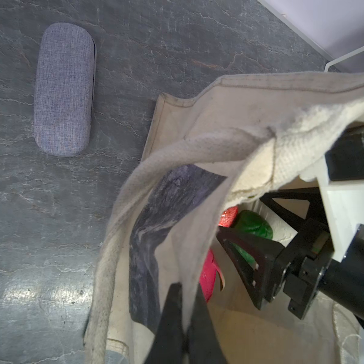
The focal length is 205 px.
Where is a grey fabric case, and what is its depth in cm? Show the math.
Pixel: (65, 88)
Opposite edges: (59, 156), (70, 23)
Size in pixels = sqrt((70 - 59)^2 + (156 - 23)^2) = 133 px
Real size: about 15.9 cm
Distance = focal length * real size / size in pixels = 205 * 15.9 / 133 = 24.5 cm
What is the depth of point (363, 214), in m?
0.15
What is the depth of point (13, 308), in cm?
25.3
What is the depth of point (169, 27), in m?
0.35
